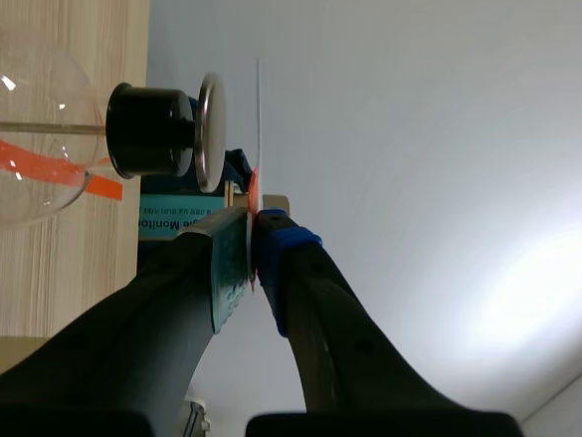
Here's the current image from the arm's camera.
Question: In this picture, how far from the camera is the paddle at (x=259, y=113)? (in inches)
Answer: I'd estimate 39.1 inches.

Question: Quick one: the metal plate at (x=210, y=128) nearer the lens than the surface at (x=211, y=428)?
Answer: yep

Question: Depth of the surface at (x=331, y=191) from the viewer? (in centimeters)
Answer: Close to 117.1 centimeters.

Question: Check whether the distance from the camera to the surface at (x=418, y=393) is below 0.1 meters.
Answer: yep

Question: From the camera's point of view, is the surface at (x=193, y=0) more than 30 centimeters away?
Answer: yep

